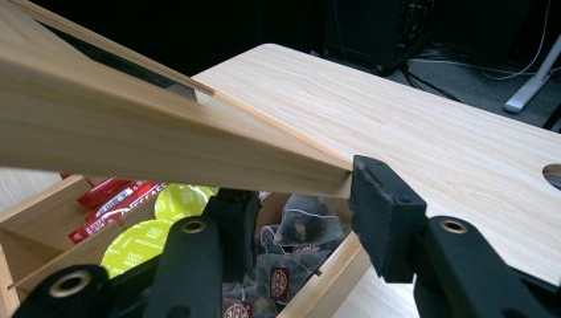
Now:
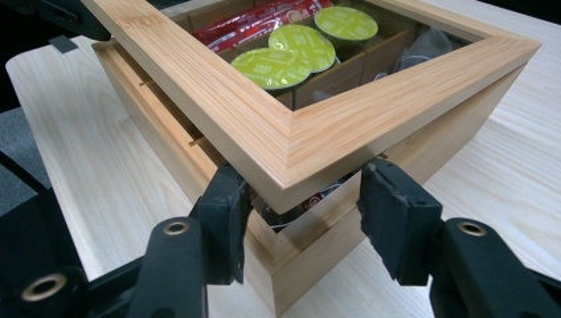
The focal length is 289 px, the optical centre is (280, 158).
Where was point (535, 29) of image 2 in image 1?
[441, 112]
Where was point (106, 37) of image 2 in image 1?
out of view
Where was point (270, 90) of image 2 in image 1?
hidden
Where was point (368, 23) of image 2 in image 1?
hidden
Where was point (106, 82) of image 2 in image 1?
hidden
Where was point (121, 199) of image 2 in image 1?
out of view
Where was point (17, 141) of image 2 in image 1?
out of view
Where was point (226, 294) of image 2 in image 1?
out of view
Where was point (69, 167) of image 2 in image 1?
out of view
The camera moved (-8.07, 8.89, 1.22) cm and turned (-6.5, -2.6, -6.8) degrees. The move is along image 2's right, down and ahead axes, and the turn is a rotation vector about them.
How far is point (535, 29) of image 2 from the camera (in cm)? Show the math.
In image 1: (441, 112)
Lens distortion: small
Without the rotation = (441, 112) rotated by (6.5, 2.6, 6.8) degrees = (469, 97)
Parallax in y = 97 - 29 = 68 px
Pixels from centre = 97 - 158 = -61 px
Depth = (focal length * move down - pixels from centre * move ahead) / parallax = (289 * 8.89 - (-61) * 1.22) / 68 = (2569.21 - (-74.42)) / 68 = 2643.63 / 68 = 38.9 cm
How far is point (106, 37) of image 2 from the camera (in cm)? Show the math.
In image 1: out of view, so can't triangulate
Depth ≈ 20.3 cm
